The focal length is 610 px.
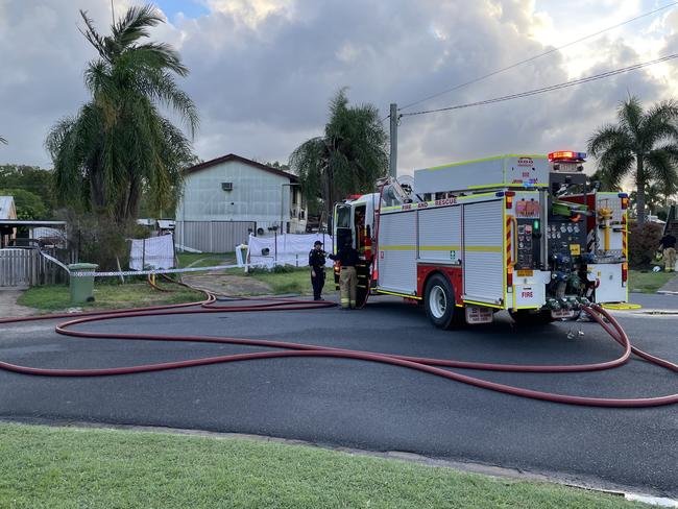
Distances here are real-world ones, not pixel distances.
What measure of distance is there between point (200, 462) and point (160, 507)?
2.49ft

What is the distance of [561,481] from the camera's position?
4402 millimetres

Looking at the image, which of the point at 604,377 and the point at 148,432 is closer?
the point at 148,432

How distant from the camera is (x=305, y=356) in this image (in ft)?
26.3

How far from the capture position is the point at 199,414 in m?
5.89

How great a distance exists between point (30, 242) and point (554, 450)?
3497 centimetres

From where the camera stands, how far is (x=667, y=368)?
756 centimetres

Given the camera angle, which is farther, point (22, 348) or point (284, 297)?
point (284, 297)

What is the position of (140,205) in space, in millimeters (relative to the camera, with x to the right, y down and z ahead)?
(-6896, -1683, 21156)

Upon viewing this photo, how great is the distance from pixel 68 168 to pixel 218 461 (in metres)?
17.5

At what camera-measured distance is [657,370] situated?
24.7 feet

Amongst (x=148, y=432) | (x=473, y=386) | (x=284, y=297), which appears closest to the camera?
(x=148, y=432)

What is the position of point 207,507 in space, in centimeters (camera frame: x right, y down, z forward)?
(-74, 142, 342)

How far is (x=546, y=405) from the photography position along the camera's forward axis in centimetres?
610

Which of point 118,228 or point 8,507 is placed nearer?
point 8,507

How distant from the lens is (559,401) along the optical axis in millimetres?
6066

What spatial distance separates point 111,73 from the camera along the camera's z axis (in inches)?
744

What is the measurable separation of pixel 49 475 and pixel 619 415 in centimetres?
491

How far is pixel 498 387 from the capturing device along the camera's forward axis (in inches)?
253

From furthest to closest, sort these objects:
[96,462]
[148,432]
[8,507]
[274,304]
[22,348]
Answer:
[274,304]
[22,348]
[148,432]
[96,462]
[8,507]

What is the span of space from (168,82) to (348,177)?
13293 mm

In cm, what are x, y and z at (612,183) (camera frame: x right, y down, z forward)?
(1424, -372, 3170)

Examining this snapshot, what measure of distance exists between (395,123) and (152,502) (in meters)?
22.6
